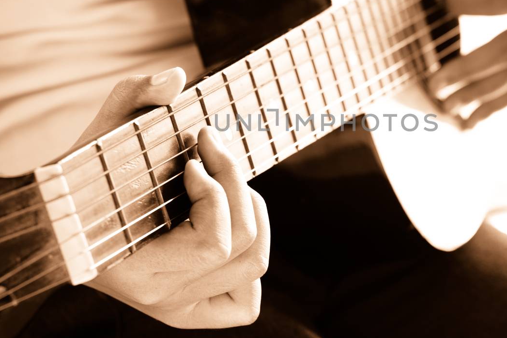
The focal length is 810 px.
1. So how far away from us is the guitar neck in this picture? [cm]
41.6 cm
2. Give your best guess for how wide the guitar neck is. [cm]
5.5 cm
